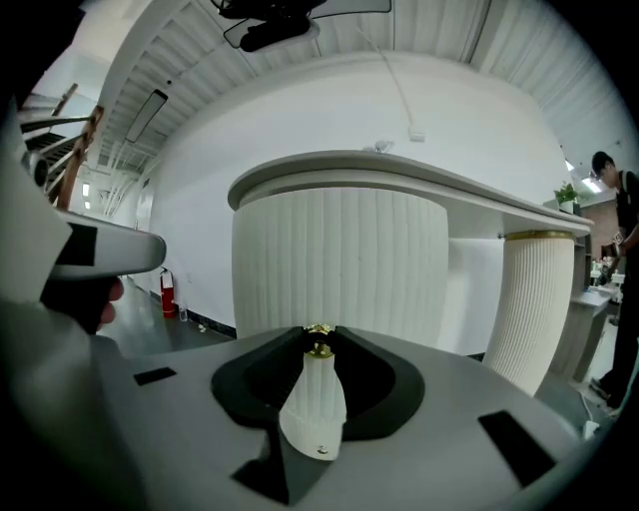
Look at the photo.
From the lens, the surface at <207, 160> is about 108.6 cm away.
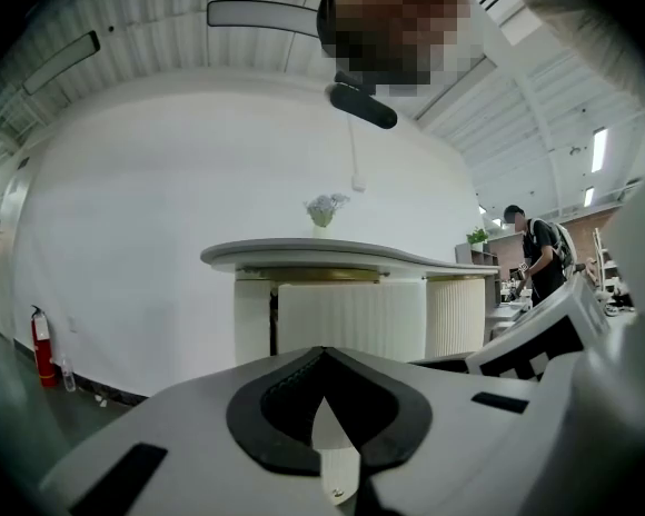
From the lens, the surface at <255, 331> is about 29.5 cm away.
